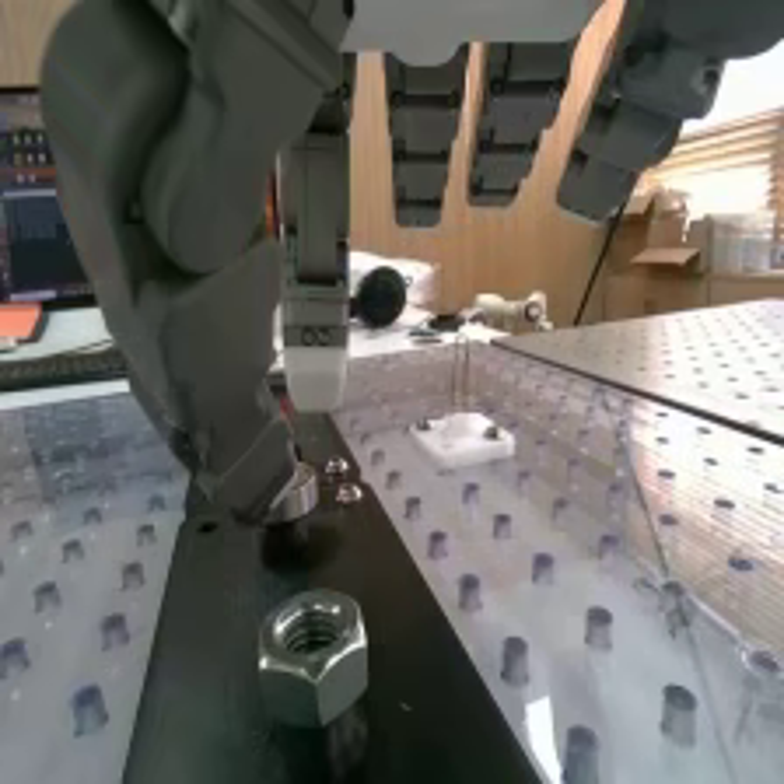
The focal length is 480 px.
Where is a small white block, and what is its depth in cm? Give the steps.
Pixel: (463, 439)
Edges: (414, 441), (512, 441)
Size in pixels = 512 - 414 = 98 px
Physical size ≈ 4.5 cm
Depth = focal length · physical size / size in pixels = 480 · 4.5 / 98 = 22.0 cm
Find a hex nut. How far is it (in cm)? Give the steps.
Pixel: (316, 656)
Edges: (260, 658), (365, 658)
Size in pixels = 365 - 260 = 105 px
Physical size ≈ 1.8 cm
Depth = focal length · physical size / size in pixels = 480 · 1.8 / 105 = 8.2 cm
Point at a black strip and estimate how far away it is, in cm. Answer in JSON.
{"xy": [411, 638], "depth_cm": 10.9}
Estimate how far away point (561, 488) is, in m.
0.19
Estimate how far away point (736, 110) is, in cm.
263.4
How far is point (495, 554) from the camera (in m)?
0.15
